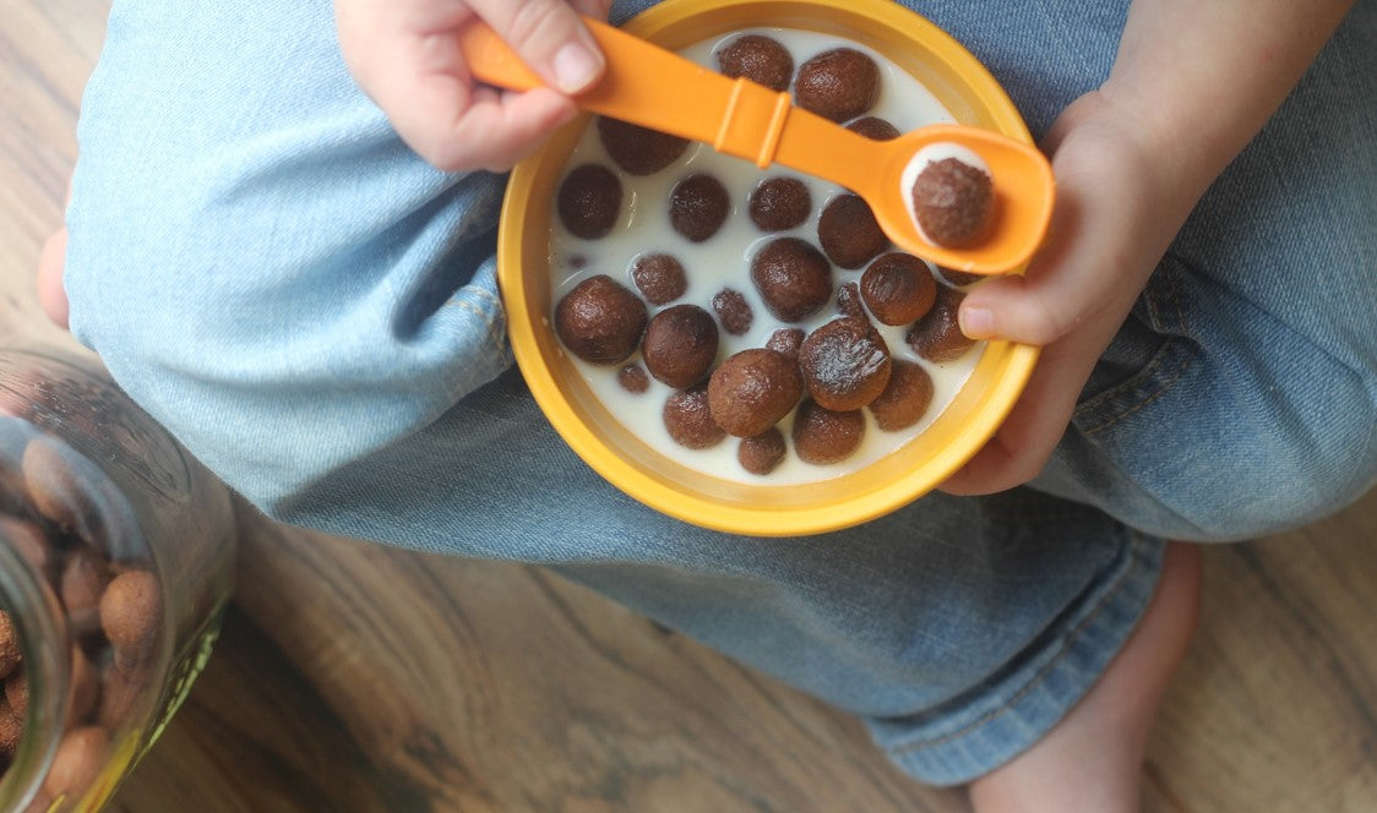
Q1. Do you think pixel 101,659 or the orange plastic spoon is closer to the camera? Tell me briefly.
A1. Looks like the orange plastic spoon.

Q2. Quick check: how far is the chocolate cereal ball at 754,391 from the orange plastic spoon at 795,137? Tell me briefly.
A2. approx 5.7 centimeters

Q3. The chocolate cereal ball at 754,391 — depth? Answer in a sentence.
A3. It's roughly 34.8 centimeters from the lens.

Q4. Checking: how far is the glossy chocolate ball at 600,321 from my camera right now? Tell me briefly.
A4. Estimated at 35.2 centimeters.

